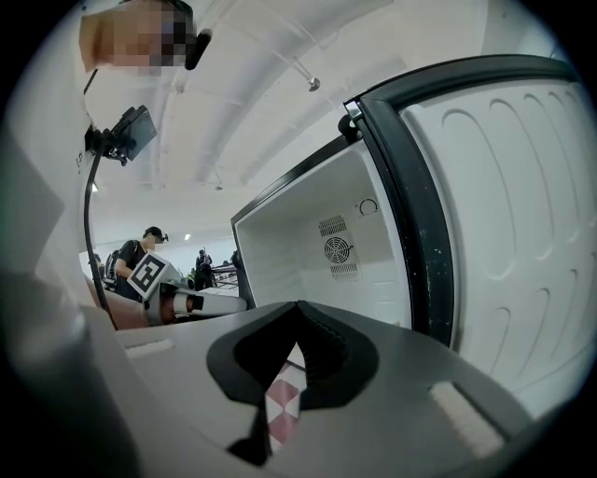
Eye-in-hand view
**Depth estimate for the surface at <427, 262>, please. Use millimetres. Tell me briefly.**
The depth of the surface at <427, 262> is 89 millimetres.

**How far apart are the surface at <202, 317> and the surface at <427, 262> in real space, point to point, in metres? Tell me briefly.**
The surface at <202, 317> and the surface at <427, 262> sit about 0.266 metres from each other.

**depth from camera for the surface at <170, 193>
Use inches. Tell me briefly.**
The surface at <170, 193> has a depth from the camera of 127.1 inches.

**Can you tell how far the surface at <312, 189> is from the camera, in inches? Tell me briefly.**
The distance from the camera to the surface at <312, 189> is 10.5 inches.

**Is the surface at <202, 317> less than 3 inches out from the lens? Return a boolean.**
False

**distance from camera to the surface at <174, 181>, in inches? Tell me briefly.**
Measured from the camera, the surface at <174, 181> is 122.8 inches away.

